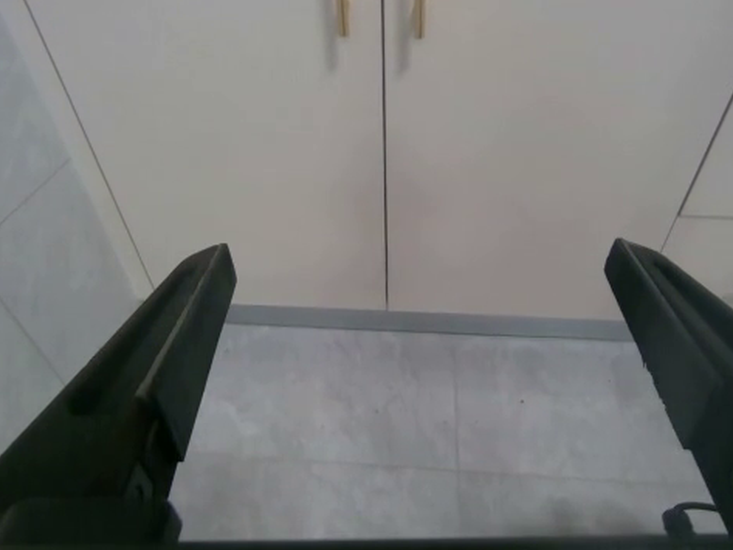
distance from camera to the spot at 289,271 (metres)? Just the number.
0.833
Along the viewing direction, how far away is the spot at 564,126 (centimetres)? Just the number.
61.6
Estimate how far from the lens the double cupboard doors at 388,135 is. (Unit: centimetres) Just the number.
64.8
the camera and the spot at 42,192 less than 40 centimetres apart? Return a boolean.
false
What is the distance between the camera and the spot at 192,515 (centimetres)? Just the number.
73.4
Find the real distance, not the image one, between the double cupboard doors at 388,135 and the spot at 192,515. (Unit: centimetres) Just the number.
60.5
